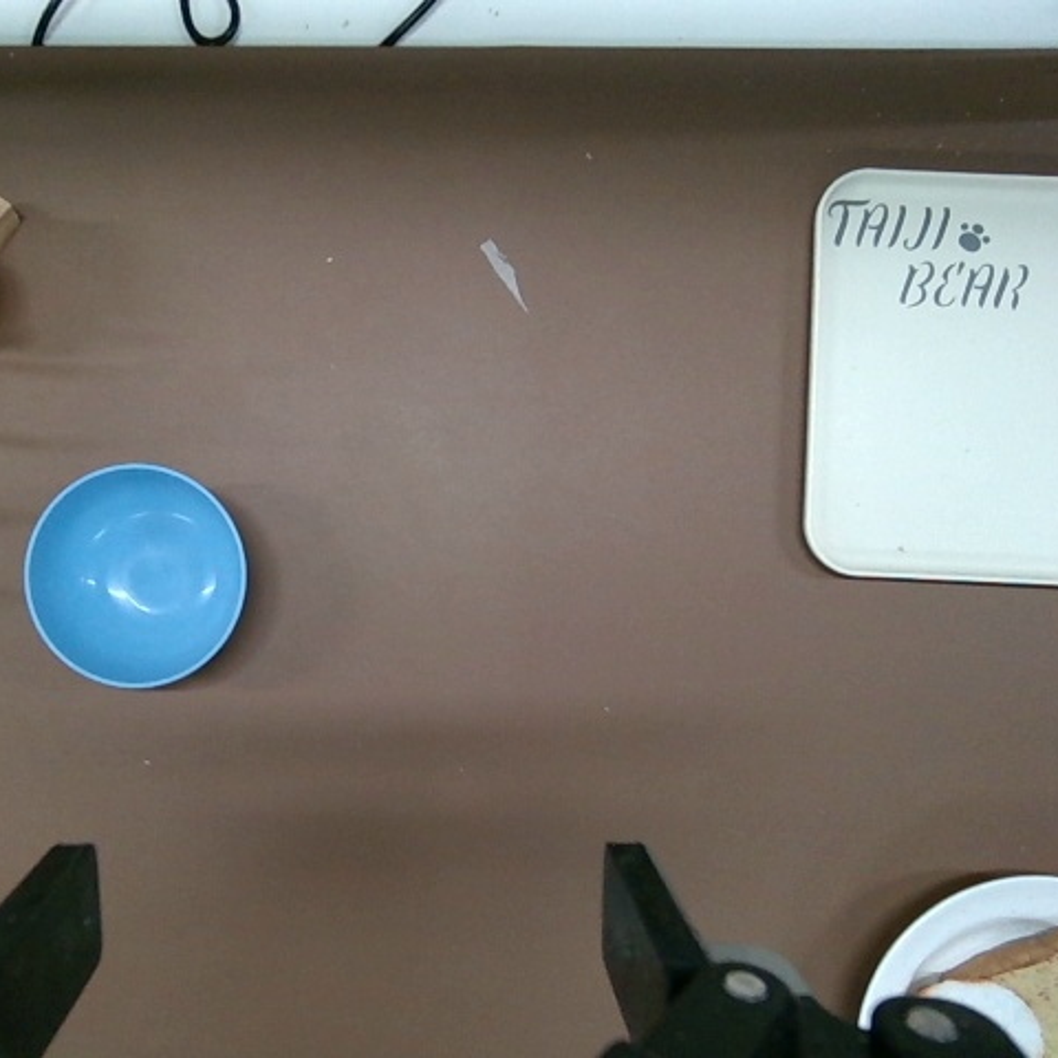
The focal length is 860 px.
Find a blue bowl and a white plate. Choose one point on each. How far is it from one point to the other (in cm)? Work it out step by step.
Blue bowl: at (133, 563), depth: about 55.0 cm
White plate: at (1006, 909), depth: about 52.0 cm
Offset in the image plane: about 58.4 cm
Depth offset = 55.0 - 52.0 = 3.0 cm
Distance = sqrt(offset in the image plane^2 + depth offset^2) = sqrt(58.4^2 + 3.0^2) = 58.5 cm
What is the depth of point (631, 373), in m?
0.557
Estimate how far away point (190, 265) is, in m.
0.565
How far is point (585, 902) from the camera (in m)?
0.550
